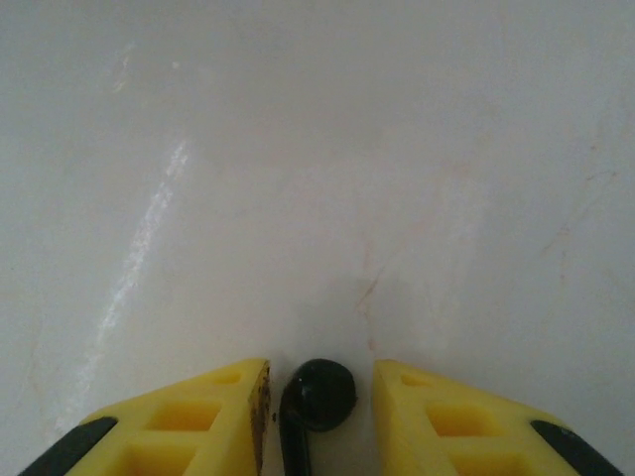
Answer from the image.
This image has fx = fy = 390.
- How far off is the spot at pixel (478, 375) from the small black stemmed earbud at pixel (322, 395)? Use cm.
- 4 cm
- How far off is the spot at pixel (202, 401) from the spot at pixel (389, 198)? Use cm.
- 7 cm
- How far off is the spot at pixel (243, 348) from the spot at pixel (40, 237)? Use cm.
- 7 cm
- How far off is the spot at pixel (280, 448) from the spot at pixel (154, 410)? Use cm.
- 4 cm
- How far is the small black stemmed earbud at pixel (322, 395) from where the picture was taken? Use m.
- 0.09 m
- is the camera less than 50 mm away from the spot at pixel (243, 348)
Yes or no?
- no
